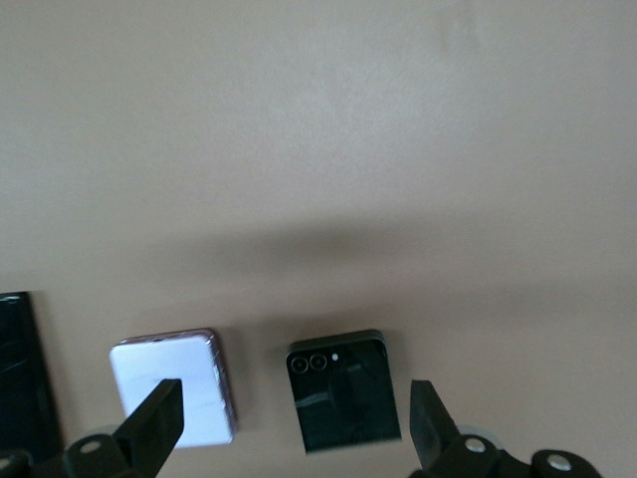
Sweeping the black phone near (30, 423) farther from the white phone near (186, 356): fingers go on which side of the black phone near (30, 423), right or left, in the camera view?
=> right
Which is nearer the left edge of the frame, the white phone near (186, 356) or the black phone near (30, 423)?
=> the black phone
